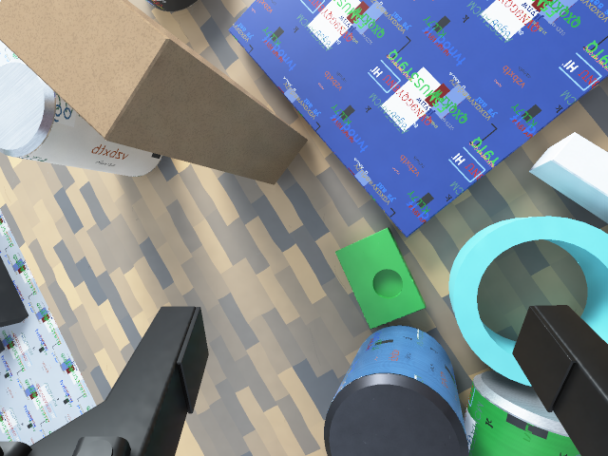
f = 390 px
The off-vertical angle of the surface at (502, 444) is 55 degrees.
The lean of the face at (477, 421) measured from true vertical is 26 degrees.
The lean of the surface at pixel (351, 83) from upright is 90 degrees.
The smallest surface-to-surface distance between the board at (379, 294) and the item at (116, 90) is 3 inches.
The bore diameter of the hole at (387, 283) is 1 inch.
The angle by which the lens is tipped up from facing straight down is 17 degrees.
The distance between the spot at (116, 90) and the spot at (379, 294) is 9 inches.
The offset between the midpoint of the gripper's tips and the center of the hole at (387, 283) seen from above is 1 inch.
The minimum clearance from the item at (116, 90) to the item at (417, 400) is 6 inches.
